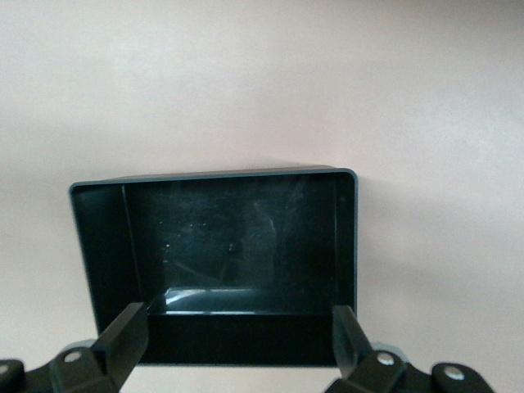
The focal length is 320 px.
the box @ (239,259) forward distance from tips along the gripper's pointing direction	11.4 in
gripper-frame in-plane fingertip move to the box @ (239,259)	0.9 in left; 2.5 in down
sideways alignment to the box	0.9 in left
